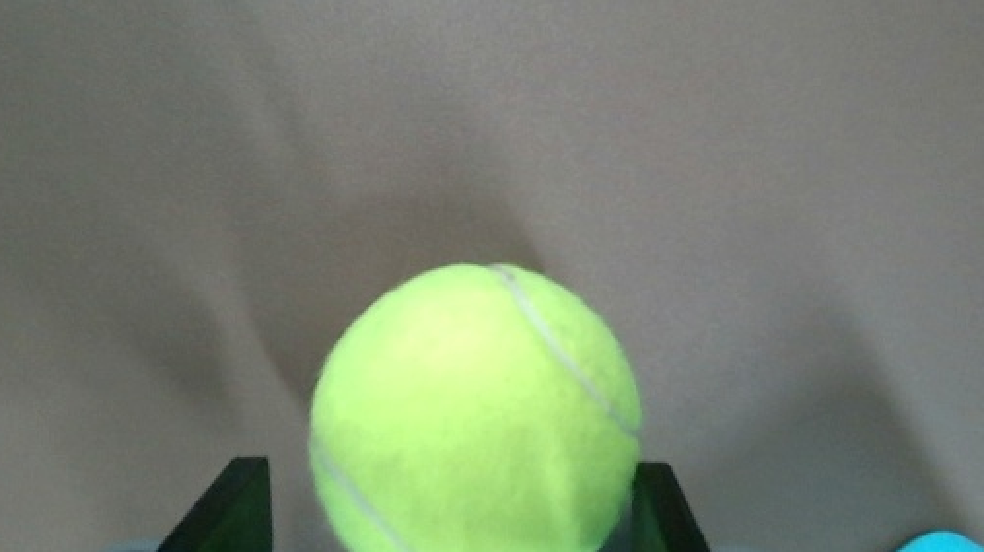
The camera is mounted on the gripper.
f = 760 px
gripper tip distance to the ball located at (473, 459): 42 mm
